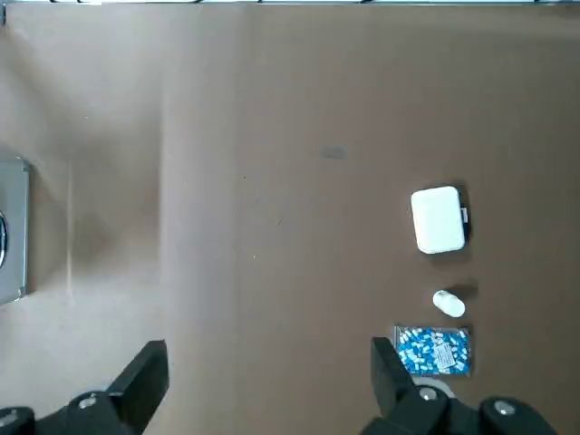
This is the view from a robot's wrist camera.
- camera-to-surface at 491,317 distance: 24.4 in
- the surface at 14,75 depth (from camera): 24.2 in
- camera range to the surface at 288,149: 24.1 in
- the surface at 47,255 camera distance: 24.6 in
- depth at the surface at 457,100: 23.9 in
